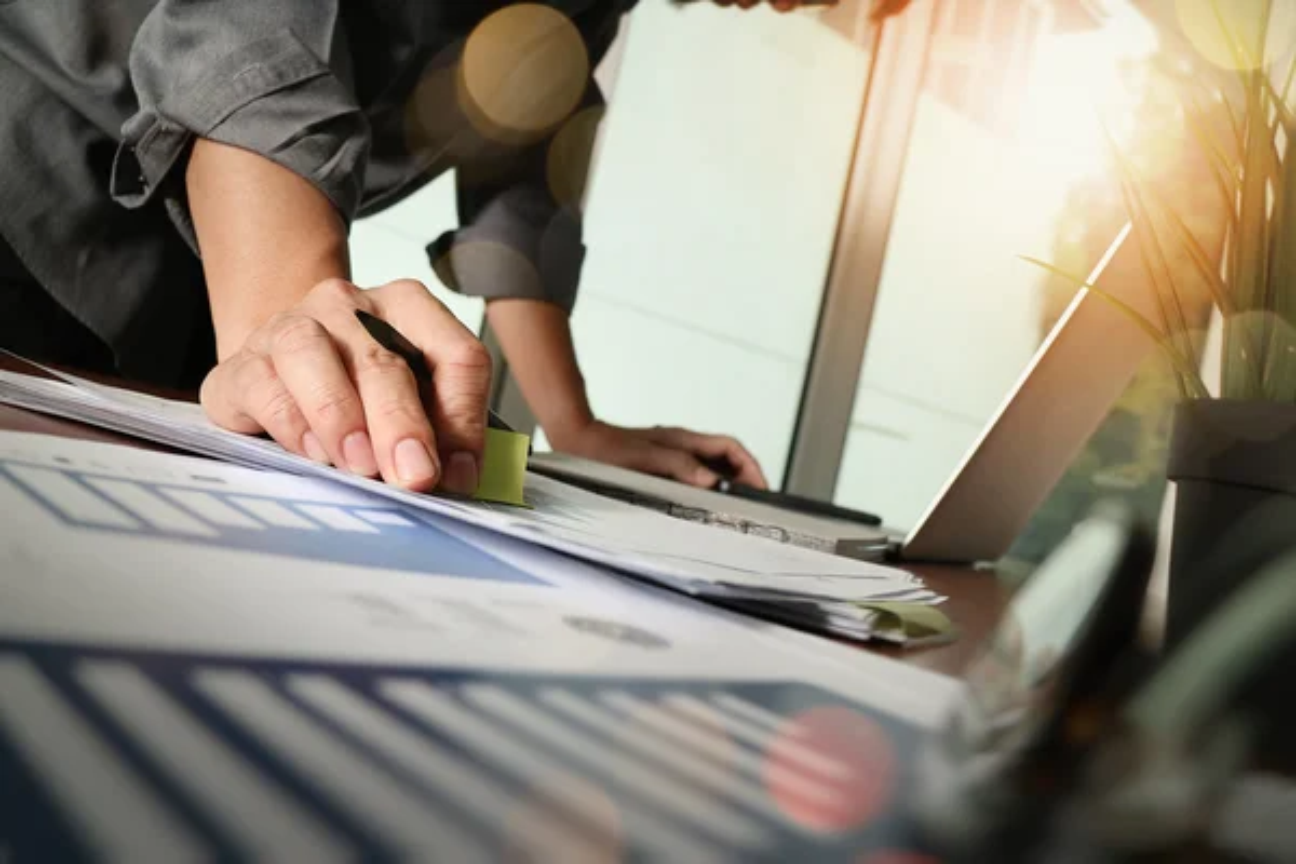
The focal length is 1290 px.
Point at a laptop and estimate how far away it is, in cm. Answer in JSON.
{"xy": [981, 471], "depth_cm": 65.7}
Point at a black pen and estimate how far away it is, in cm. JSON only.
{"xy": [413, 357], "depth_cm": 49.4}
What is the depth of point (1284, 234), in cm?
43.2
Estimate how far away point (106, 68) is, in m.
0.741
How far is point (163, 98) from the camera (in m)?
0.623
